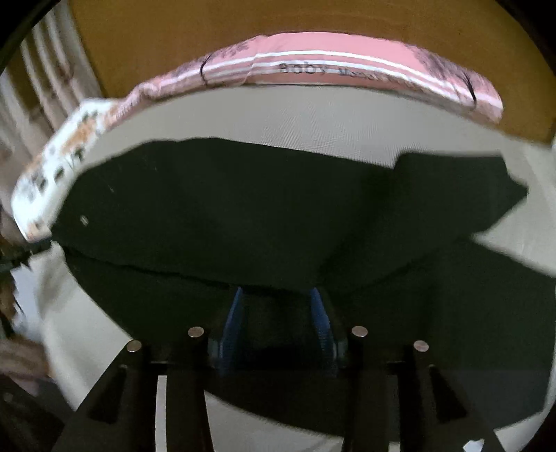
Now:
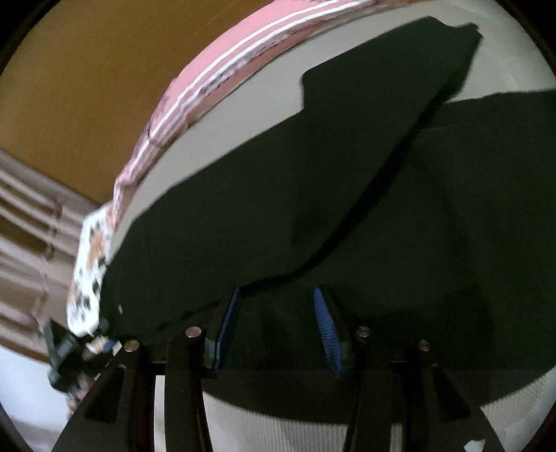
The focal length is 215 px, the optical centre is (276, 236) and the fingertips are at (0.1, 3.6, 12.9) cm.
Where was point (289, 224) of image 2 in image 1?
[322, 257]
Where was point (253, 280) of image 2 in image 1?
[265, 284]
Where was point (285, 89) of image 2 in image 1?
[359, 124]
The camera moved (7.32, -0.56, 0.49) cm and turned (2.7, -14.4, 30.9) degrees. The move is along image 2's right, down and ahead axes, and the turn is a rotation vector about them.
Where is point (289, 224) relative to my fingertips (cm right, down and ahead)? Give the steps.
In image 1: (322, 257)
Lens distortion: small
Without the rotation = (322, 257) rotated by (-2.7, 14.4, -30.9) degrees = (388, 225)
Shift in x = 388 - 289 = 99 px
Pixels from centre = 388 - 276 = 112 px
Depth = (focal length * move right - pixels from centre * move ahead) / shift = (215 * 7.32 - 112 * 0.49) / 99 = (1573.8 - 54.88) / 99 = 1518.92 / 99 = 15.3 cm
Right of the camera = (x - centre x) * depth / focal length = (289 - 276) * 15.3 / 215 = 0.9 cm
Down from the camera = (y - centre y) * depth / focal length = (224 - 236) * 15.3 / 215 = -0.9 cm
Offset = (right, down, depth) - fingertips = (0.9, -0.9, 15.3) - (0.1, 3.6, 12.9) = (0.8, -4.5, 2.4) cm
Would the fingertips close on that exact spot? no
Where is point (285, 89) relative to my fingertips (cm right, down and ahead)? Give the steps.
In image 1: (359, 124)
Lens distortion: large, but it mostly cancels out here
Without the rotation = (359, 124) rotated by (-2.7, 14.4, -30.9) degrees = (346, 83)
Shift in x = 346 - 285 = 61 px
Pixels from centre = 346 - 276 = 70 px
Depth = (focal length * move right - pixels from centre * move ahead) / shift = (215 * 7.32 - 70 * 0.49) / 61 = (1573.8 - 34.3) / 61 = 1539.5 / 61 = 25.2 cm
Right of the camera ≈ 1.2 cm
Down from the camera ≈ -20.8 cm
Offset = (right, down, depth) - fingertips = (1.2, -20.8, 25.2) - (0.1, 3.6, 12.9) = (1.1, -24.4, 12.3) cm
Would the fingertips close on that exact spot? no
